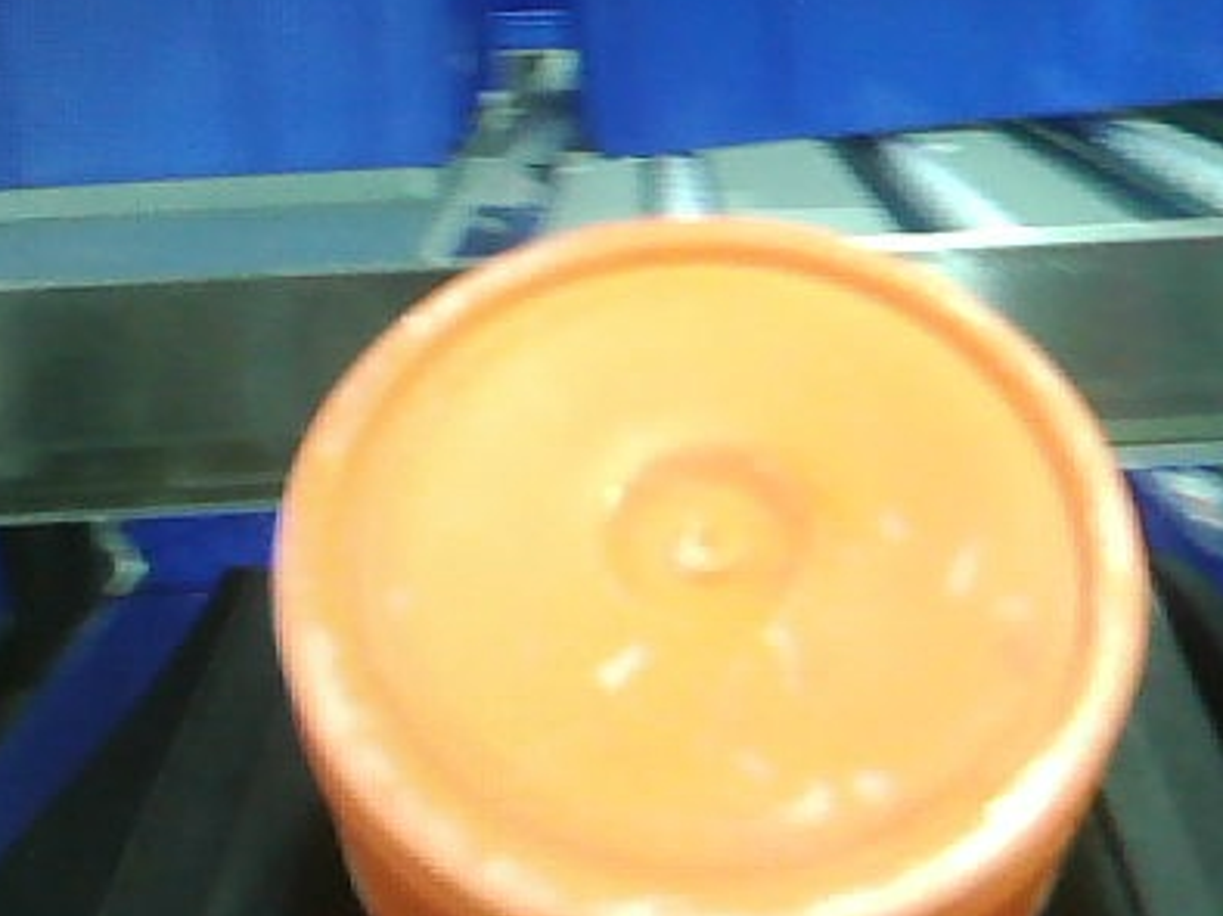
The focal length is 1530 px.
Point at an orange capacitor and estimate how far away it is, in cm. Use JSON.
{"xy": [712, 579], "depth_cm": 8.4}
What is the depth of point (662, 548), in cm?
8.7
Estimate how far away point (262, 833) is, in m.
0.086
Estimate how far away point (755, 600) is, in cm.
8.5
